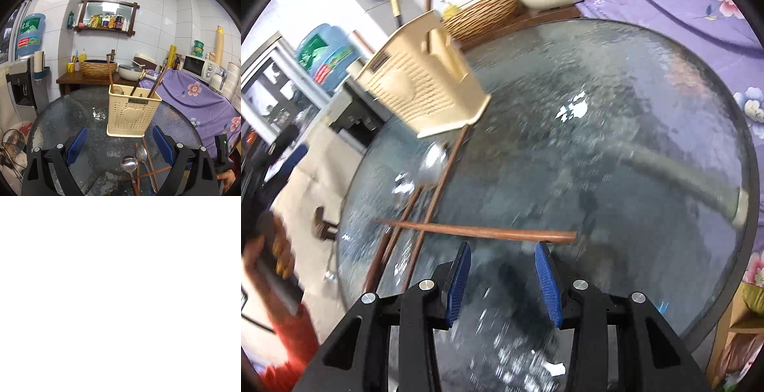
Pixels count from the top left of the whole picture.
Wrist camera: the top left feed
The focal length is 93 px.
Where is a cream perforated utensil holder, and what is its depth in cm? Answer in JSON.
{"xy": [133, 114], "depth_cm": 24.9}
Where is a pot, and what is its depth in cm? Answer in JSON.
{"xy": [131, 72], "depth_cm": 80.7}
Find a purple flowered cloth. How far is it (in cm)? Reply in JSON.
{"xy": [196, 98], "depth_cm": 62.9}
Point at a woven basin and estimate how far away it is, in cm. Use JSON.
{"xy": [97, 68], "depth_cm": 74.9}
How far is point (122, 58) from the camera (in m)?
1.141
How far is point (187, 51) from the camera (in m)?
0.862
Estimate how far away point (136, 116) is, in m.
0.252
